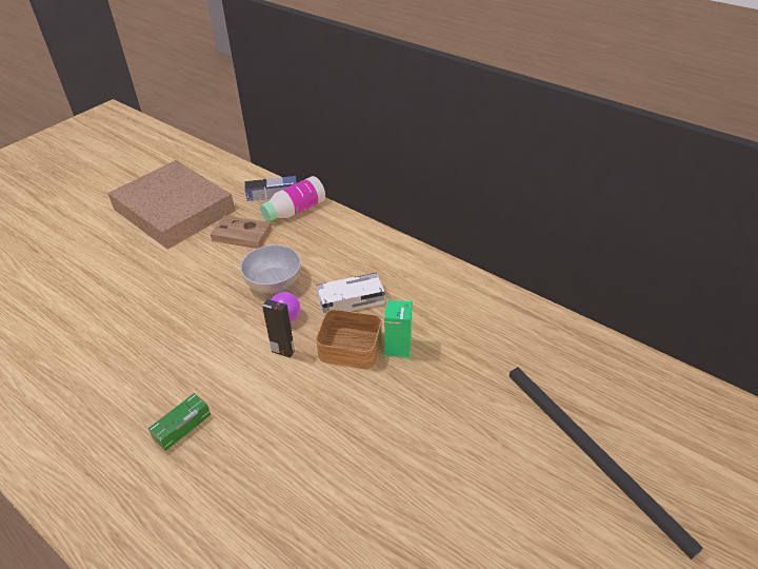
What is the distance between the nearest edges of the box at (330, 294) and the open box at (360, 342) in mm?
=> 21
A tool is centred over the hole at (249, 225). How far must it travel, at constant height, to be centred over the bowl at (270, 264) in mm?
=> 131
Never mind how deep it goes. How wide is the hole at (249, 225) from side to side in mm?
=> 21
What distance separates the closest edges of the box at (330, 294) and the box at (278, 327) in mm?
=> 70
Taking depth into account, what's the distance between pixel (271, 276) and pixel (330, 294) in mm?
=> 112
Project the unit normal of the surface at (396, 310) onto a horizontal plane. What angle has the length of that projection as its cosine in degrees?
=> 90
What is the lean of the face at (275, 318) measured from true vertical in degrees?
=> 0
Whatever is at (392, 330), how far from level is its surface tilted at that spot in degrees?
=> 90
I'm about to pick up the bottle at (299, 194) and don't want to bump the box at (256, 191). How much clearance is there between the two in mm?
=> 10
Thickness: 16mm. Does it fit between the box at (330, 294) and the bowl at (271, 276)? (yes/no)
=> Yes.
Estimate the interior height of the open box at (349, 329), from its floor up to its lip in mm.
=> 32
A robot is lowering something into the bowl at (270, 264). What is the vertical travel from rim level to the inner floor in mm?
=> 32
